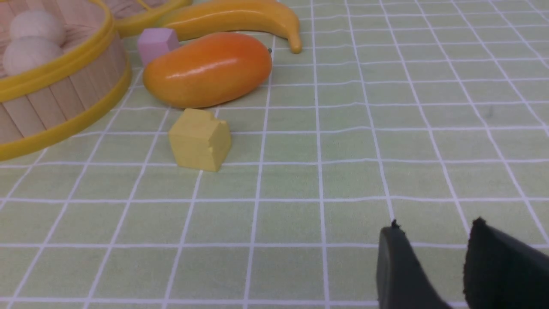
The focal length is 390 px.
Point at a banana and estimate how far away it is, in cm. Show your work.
Position in the image: (212, 16)
Opposite edges: (166, 13), (299, 28)
Size in the image = √((299 − 166)² + (28 − 13)²) = 134 px
Physical size ≈ 17.1 cm
Depth = focal length × physical size / size in the image = 390 × 17.1 / 134 = 49.8 cm
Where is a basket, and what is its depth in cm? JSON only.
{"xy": [58, 97], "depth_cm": 33.9}
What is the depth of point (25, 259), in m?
0.266
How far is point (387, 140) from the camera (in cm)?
33.4
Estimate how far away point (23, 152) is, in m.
0.345
